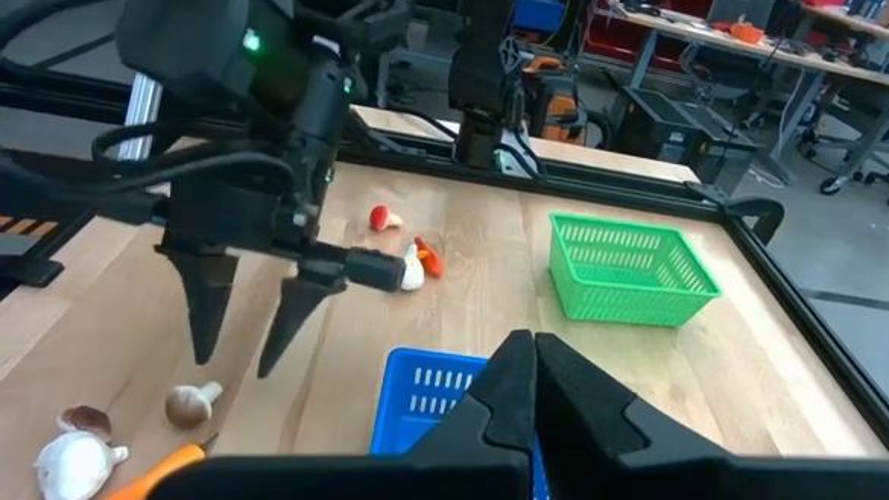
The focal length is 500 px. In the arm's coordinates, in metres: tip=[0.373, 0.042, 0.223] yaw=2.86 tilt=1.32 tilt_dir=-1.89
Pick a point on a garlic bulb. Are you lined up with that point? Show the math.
Garlic bulb: at (76, 462)
Spot straight below the gripper: below the picture
Error right in the picture ≈ -0.201 m
Error up in the picture ≈ 0.074 m
Picture right, in the arm's axes = (cos(yaw), sin(yaw)) = (cos(2.86), sin(2.86)) = (-0.961, 0.278)
Picture up, in the arm's axes = (-sin(yaw), cos(yaw)) = (-0.278, -0.961)
Move = error right × picture right + error up × picture up = -0.201 × (-0.961, 0.278) + 0.074 × (-0.278, -0.961) = (0.173, -0.127) m
New position = tip + move = (0.373, 0.042) + (0.173, -0.127) = (0.546, -0.085) m
Length of the move = √(0.173² + (-0.127)²) = 0.215 m
Lined up (within 0.02 m)? 0.215 ≥ 0.02, so no
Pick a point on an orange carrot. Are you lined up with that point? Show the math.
Orange carrot: at (126, 499)
Spot straight below the gripper: below the picture
Error right in the picture ≈ -0.178 m
Error up in the picture ≈ 0.069 m
Picture right, in the arm's axes = (cos(yaw), sin(yaw)) = (cos(2.86), sin(2.86)) = (-0.961, 0.278)
Picture up, in the arm's axes = (-sin(yaw), cos(yaw)) = (-0.278, -0.961)
Move = error right × picture right + error up × picture up = -0.178 × (-0.961, 0.278) + 0.069 × (-0.278, -0.961) = (0.152, -0.116) m
New position = tip + move = (0.373, 0.042) + (0.152, -0.116) = (0.525, -0.074) m
Length of the move = √(0.152² + (-0.116)²) = 0.191 m
Lined up (within 0.02 m)? 0.191 ≥ 0.02, so no
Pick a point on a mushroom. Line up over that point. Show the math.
Mushroom: at (190, 400)
Spot straight below the gripper: below the picture
Error right in the picture ≈ -0.170 m
Error up in the picture ≈ 0.127 m
Picture right, in the arm's axes = (cos(yaw), sin(yaw)) = (cos(2.86), sin(2.86)) = (-0.961, 0.278)
Picture up, in the arm's axes = (-sin(yaw), cos(yaw)) = (-0.278, -0.961)
Move = error right × picture right + error up × picture up = -0.170 × (-0.961, 0.278) + 0.127 × (-0.278, -0.961) = (0.128, -0.169) m
New position = tip + move = (0.373, 0.042) + (0.128, -0.169) = (0.501, -0.127) m
Length of the move = √(0.128² + (-0.169)²) = 0.212 m
Lined up to begin with (within 0.02 m)? 0.212 ≥ 0.02, so no
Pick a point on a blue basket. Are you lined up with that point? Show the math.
Blue basket: at (427, 379)
Spot straight below the gripper: below the picture
Error right in the picture ≈ -0.024 m
Error up in the picture ≈ 0.154 m
Picture right, in the arm's axes = (cos(yaw), sin(yaw)) = (cos(2.86), sin(2.86)) = (-0.961, 0.278)
Picture up, in the arm's axes = (-sin(yaw), cos(yaw)) = (-0.278, -0.961)
Move = error right × picture right + error up × picture up = -0.024 × (-0.961, 0.278) + 0.154 × (-0.278, -0.961) = (-0.020, -0.155) m
New position = tip + move = (0.373, 0.042) + (-0.020, -0.155) = (0.353, -0.113) m
Length of the move = √((-0.020)² + (-0.155)²) = 0.156 m
Lined up (within 0.02 m)? 0.156 ≥ 0.02, so no
